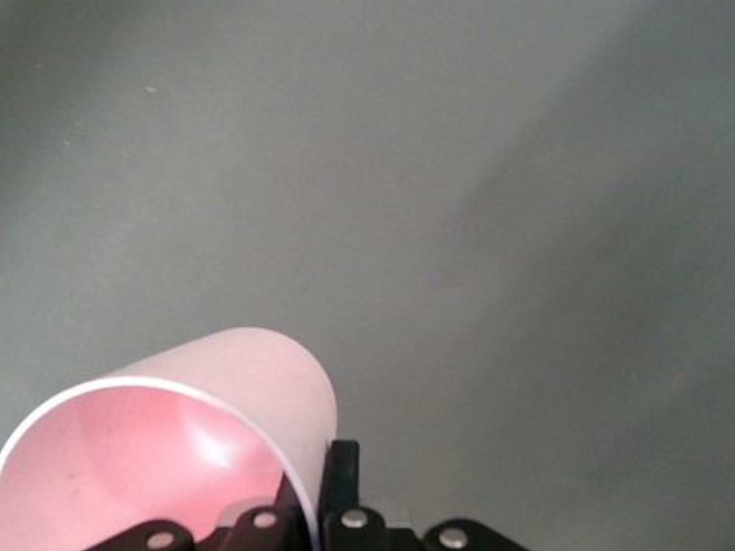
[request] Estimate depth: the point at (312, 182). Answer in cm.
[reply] about 56.5 cm
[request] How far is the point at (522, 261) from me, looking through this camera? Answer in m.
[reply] about 0.580 m
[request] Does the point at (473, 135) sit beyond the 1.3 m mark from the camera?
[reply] no
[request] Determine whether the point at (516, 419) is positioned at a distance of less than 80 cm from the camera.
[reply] yes
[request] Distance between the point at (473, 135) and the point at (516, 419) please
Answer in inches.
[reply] about 12.1 in
